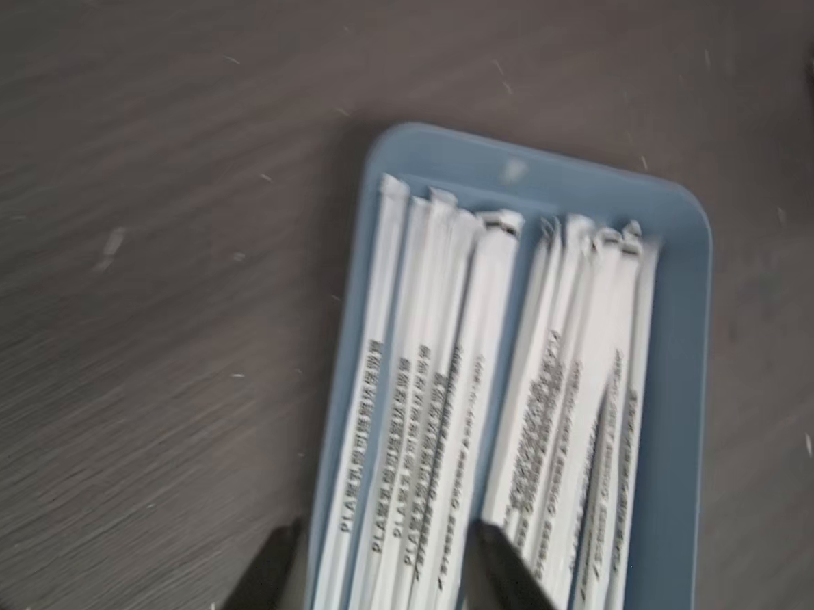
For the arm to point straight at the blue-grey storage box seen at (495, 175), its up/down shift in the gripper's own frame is 1.3 inches up.
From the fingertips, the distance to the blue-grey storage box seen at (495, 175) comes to 7.5 inches.
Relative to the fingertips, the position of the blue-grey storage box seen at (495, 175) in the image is higher.
